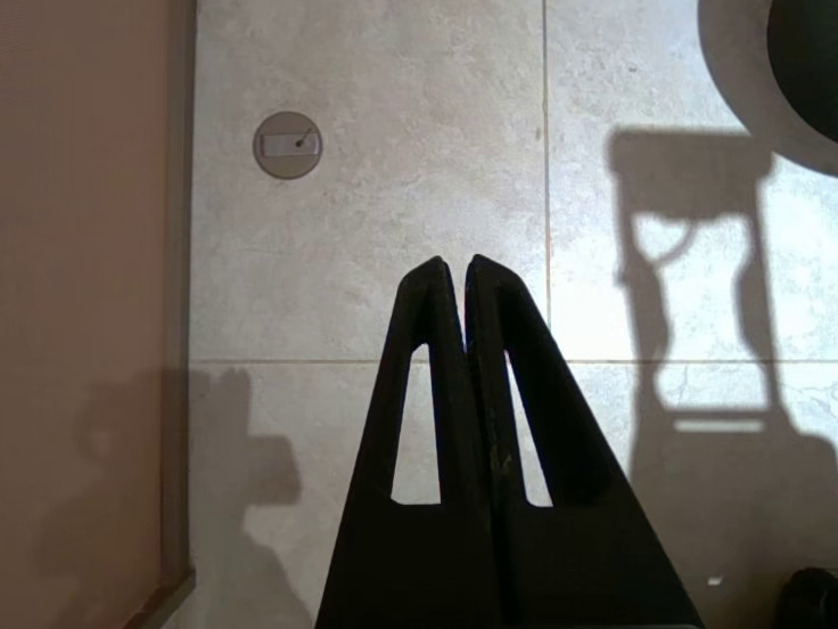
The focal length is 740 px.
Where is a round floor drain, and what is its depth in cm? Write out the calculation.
Position in the image: (287, 135)
Edge pixels: (254, 145), (321, 145)
Size in the image = 321 − 254 = 67 px
Real size ≈ 5.7 cm
Depth = focal length × real size / size in the image = 740 × 5.7 / 67 = 63.0 cm
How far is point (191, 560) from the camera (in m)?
0.610
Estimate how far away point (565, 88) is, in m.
0.634
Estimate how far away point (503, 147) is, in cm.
63.1
